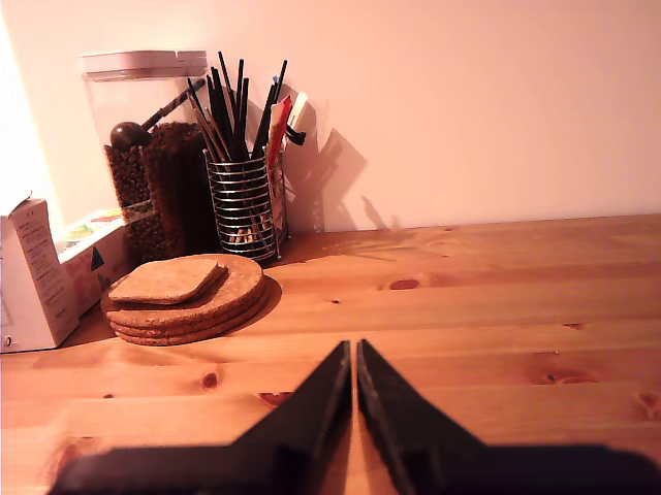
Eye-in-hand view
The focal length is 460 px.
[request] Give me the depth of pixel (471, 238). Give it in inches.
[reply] 25.7in
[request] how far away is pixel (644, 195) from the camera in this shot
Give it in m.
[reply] 0.704m
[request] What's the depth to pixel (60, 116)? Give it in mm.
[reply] 659mm
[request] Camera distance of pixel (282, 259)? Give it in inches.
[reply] 25.1in
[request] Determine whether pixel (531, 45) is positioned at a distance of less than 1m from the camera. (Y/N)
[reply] Y
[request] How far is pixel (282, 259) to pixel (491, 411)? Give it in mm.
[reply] 364mm
